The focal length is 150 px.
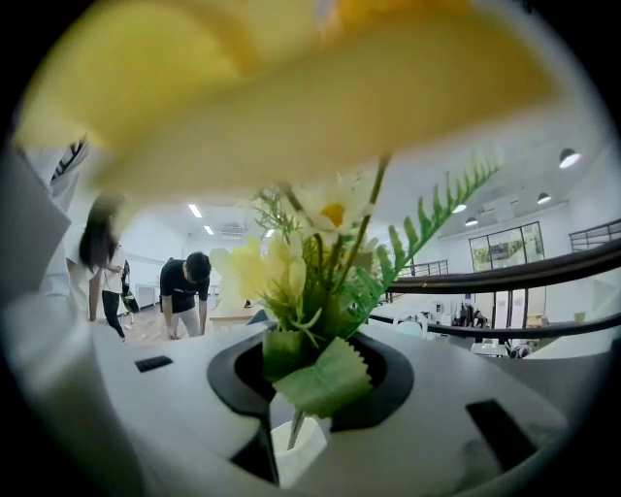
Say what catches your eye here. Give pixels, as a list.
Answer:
- flowers (310, 281)

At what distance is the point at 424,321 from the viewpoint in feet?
0.895

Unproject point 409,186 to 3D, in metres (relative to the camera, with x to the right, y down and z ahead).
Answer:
(2.508, -1.488, 3.241)

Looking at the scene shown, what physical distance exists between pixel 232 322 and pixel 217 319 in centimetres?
11.5

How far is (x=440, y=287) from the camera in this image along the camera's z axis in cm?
47.1

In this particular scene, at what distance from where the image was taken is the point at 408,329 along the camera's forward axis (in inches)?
11.00

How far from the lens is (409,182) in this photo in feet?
10.386

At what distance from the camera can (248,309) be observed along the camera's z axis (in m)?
1.218

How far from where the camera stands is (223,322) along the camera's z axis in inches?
37.46

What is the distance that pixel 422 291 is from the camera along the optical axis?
21.54 inches

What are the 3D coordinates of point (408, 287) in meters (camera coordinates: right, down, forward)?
(0.447, 0.204, 0.604)

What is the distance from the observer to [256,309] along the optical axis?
1.223m
